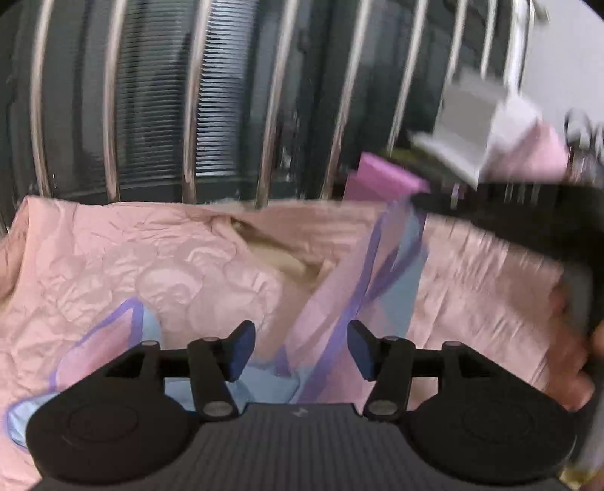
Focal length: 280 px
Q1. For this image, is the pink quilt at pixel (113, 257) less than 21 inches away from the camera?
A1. yes

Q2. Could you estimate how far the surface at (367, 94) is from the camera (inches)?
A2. Around 19.7 inches.

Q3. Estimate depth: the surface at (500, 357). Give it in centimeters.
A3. Estimated at 26.0 centimeters.

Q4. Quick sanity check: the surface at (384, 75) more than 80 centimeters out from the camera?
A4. no

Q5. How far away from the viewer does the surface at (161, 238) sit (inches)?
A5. It's roughly 15.2 inches from the lens.

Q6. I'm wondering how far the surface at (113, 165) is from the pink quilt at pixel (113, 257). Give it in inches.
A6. It comes to 5.8 inches.

